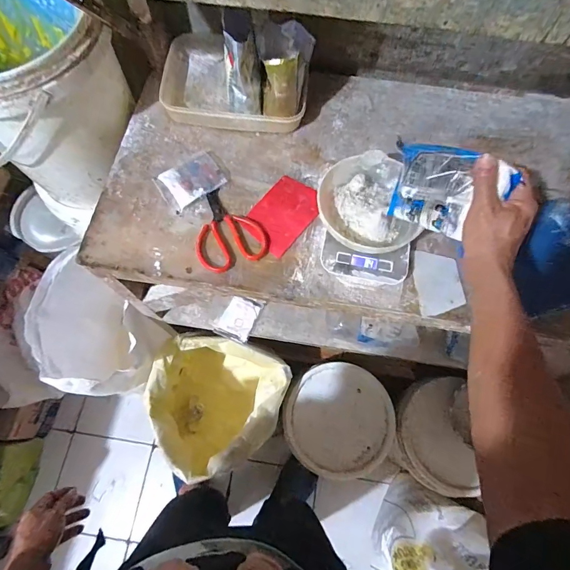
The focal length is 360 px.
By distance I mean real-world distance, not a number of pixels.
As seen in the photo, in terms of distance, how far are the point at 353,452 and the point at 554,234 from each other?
72.9 cm

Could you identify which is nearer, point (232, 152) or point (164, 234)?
point (164, 234)

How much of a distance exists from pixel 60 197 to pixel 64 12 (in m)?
0.356

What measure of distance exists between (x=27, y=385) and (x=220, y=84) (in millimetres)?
1101

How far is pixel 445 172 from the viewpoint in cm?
46.2

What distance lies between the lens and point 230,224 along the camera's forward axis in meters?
0.633

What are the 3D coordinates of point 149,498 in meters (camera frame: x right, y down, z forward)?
(-0.482, 0.757, 1.283)

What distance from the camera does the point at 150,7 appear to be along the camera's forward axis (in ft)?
2.097

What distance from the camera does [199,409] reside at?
1136 mm

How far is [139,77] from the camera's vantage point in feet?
2.623

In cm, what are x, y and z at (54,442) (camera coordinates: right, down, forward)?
(-84.9, 57.9, 133.3)

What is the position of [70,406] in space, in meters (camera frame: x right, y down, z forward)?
(-0.808, 0.458, 1.362)

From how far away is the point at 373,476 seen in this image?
1.321 metres

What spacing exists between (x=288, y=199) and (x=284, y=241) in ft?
0.289

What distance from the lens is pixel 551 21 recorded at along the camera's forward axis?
37.9cm

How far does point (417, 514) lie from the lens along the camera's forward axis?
111.2cm

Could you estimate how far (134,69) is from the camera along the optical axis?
0.782m

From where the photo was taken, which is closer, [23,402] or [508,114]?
[508,114]

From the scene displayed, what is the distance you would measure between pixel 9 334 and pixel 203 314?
0.663 m

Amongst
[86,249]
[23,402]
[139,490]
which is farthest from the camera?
[139,490]

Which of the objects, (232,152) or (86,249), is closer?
(86,249)

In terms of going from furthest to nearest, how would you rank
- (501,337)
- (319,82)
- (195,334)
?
(195,334), (319,82), (501,337)

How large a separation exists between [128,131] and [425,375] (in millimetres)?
998
